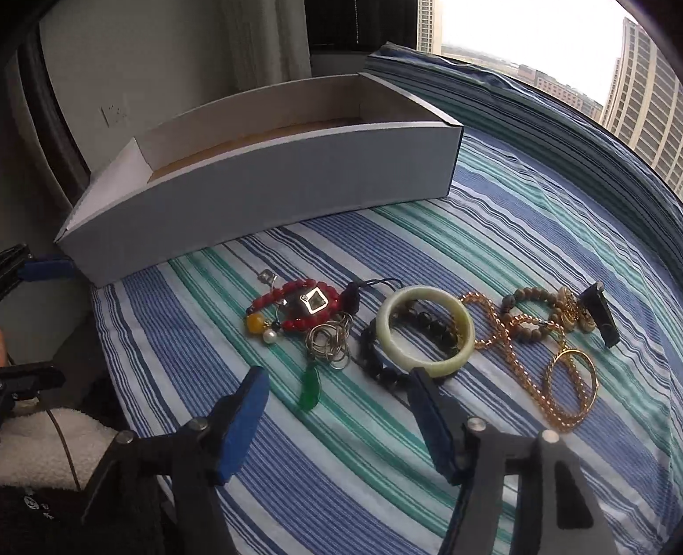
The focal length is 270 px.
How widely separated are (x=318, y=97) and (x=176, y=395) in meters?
0.527

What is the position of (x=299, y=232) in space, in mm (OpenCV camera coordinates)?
(-45, -48, 285)

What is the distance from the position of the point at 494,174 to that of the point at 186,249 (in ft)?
1.470

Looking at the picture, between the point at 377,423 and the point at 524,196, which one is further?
the point at 524,196

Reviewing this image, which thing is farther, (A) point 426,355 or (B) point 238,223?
(B) point 238,223

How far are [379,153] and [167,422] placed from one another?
1.038 feet

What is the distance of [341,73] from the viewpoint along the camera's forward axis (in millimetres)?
656

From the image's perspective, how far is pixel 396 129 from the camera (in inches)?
9.07

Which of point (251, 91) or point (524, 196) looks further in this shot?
point (251, 91)

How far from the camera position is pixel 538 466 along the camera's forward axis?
48 millimetres

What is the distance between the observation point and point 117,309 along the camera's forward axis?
235 mm

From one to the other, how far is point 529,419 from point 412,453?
0.342ft

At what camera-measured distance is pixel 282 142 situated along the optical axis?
0.216 metres

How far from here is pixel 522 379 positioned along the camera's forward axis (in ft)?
0.578

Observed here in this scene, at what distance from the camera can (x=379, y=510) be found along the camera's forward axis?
13.0 cm

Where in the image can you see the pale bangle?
(426, 330)

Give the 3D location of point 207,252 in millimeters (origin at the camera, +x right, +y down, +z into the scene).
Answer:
(-151, -30, 278)

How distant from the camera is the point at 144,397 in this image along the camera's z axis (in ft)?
0.582
